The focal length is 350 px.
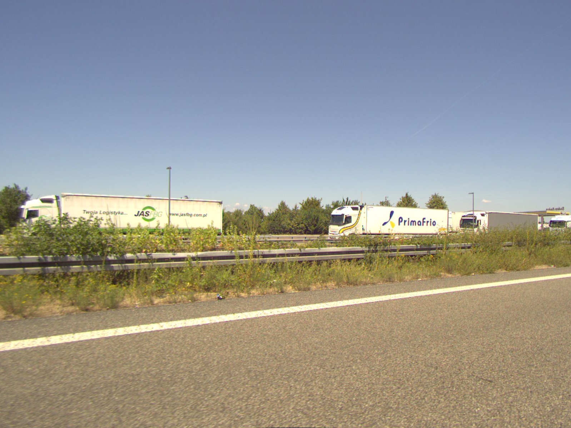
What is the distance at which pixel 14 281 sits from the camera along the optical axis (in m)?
5.75

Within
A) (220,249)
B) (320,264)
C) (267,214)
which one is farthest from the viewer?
(267,214)

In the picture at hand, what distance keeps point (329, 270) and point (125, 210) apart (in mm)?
28052

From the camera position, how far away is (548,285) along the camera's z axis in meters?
7.96

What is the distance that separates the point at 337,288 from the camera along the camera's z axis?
7.38m

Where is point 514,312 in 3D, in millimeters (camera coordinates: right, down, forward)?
(3755, 1551, 5639)

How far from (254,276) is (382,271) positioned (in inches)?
131

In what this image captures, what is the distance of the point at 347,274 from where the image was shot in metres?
8.02

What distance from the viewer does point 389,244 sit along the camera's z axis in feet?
33.2

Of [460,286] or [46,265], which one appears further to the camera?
[460,286]

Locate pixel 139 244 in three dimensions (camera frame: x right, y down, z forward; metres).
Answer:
(-2.88, 0.58, 7.02)

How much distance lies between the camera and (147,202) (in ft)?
108

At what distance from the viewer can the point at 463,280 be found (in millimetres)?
8350

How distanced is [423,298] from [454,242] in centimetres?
579

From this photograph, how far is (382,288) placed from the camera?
729 cm

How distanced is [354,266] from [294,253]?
5.08 ft

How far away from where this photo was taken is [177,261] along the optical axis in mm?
7265

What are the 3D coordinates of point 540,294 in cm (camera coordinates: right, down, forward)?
(515, 156, 691)

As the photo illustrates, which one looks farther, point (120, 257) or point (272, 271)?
point (272, 271)

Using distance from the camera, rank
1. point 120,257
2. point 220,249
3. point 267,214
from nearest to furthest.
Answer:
1. point 120,257
2. point 220,249
3. point 267,214

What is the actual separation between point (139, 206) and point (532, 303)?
105 ft

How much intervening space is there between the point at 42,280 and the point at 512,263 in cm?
1238

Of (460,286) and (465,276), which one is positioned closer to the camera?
(460,286)
